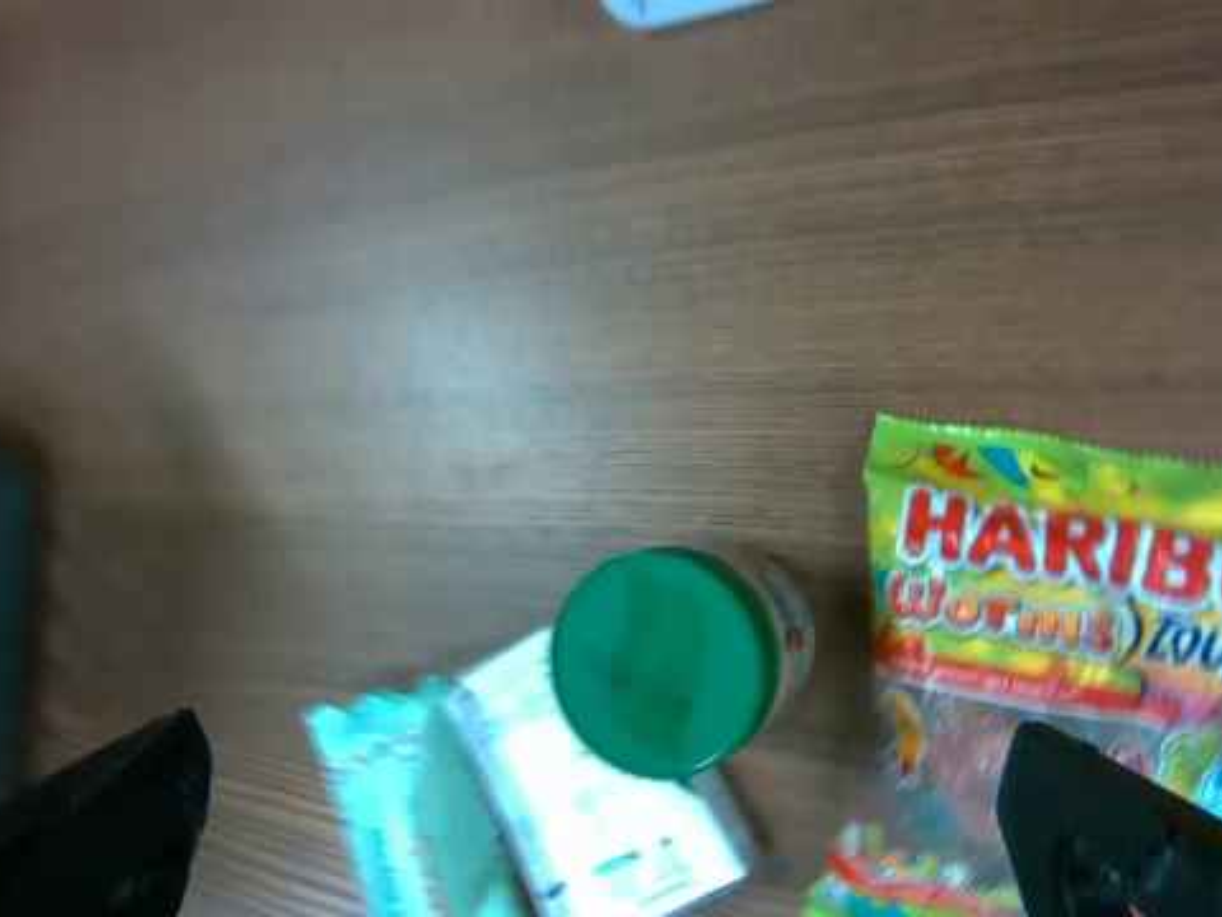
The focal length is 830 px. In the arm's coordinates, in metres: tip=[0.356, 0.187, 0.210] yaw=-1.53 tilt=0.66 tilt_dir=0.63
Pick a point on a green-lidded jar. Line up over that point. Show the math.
Green-lidded jar: pixel (663, 666)
Where the gripper would land: (844, 614)
Offset right in the image ≈ -0.040 m
Offset up in the image ≈ -0.009 m
Image right, in the arm's axes = (cos(yaw), sin(yaw)) = (cos(-1.53), sin(-1.53)) = (0.041, -0.999)
Image up, in the arm's axes = (-sin(yaw), cos(yaw)) = (0.999, 0.041)
Move = offset right × image right + offset up × image up = -0.040 × (0.041, -0.999) + (-0.009) × (0.999, 0.041) = (-0.011, 0.040) m
New position = tip + move = (0.356, 0.187) + (-0.011, 0.040) = (0.345, 0.227) m
Length of the move = √((-0.011)² + 0.040²) = 0.041 m
Lined up before the move (within 0.02 m)? 0.041 ≥ 0.02, so no
